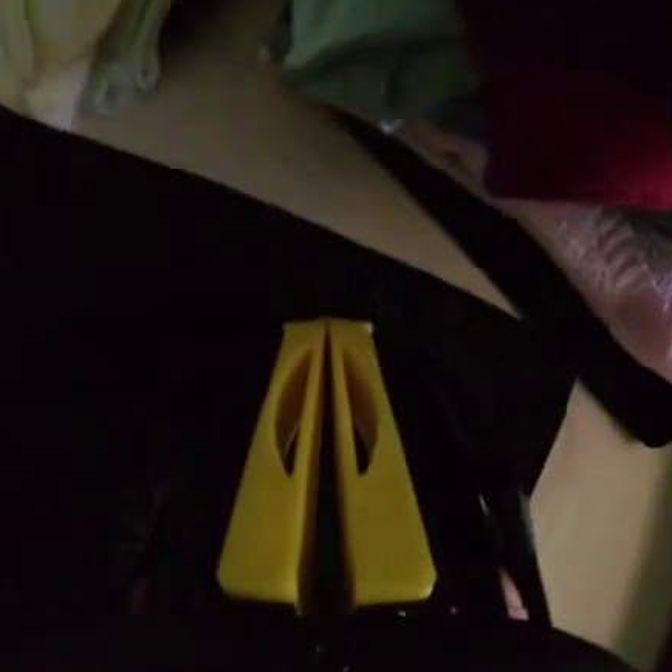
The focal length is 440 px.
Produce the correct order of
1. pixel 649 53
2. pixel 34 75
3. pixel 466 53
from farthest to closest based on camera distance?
pixel 34 75
pixel 466 53
pixel 649 53

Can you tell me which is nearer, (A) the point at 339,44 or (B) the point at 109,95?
(A) the point at 339,44

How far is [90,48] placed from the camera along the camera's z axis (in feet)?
0.626

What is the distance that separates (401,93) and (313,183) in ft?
0.311

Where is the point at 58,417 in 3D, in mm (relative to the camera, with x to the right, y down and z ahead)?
(-130, 38, 177)

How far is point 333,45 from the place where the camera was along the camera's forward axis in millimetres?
132

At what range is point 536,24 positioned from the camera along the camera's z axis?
0.287 ft

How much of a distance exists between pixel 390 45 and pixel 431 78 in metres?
0.019

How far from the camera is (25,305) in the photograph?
0.598 ft

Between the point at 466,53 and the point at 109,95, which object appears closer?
the point at 466,53

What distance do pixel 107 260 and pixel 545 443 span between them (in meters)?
0.244

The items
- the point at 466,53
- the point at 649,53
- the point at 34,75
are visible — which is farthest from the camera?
the point at 34,75

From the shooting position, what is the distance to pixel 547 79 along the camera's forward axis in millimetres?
94

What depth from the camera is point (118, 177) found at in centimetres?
20.3

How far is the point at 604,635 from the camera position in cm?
19.5

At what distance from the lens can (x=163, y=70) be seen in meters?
0.237

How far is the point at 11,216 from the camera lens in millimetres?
189

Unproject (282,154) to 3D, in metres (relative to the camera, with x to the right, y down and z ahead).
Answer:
(-0.030, -0.103, 0.233)

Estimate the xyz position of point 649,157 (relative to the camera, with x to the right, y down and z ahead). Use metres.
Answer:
(0.079, -0.044, 0.087)

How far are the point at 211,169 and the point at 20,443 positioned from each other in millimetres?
174

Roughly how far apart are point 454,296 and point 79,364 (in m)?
0.188

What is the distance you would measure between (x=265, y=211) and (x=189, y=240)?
4.1cm

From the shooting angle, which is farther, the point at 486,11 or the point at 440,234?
the point at 440,234
